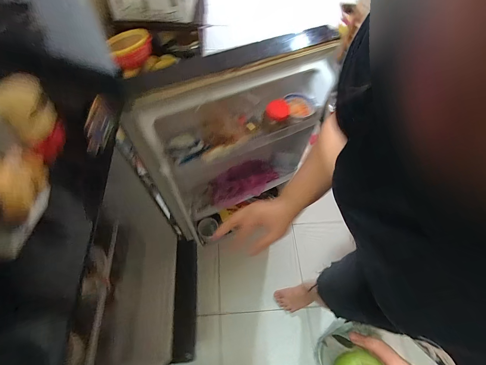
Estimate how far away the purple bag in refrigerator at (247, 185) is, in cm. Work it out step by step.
Opposite edges: (210, 198), (278, 172)
Actual size ≈ 23.4 cm
Size in pixels = √((278 - 210)² + (198 - 172)²) = 73 px
Focal length ≈ 240 px
Distance = focal length · actual size / size in pixels = 240 · 23.4 / 73 = 76.9 cm
